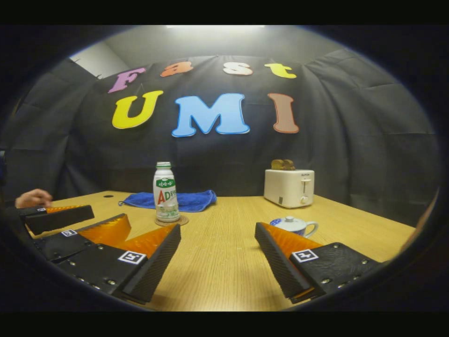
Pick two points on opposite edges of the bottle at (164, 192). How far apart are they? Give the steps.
True size ≈ 6.4 cm
Edges: (153, 195), (176, 190)
Apparent size = √((176 - 153)² + (195 - 190)²) = 24 px
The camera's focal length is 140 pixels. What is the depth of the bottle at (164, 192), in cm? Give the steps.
Distance = focal length · true size / apparent size = 140 · 6.4 / 24 = 37.3 cm
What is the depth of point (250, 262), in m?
0.183
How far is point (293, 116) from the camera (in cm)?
61.0
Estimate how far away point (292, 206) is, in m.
0.433
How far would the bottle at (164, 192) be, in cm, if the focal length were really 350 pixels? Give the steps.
Distance = focal length · true size / apparent size = 350 · 6.4 / 24 = 93.3 cm
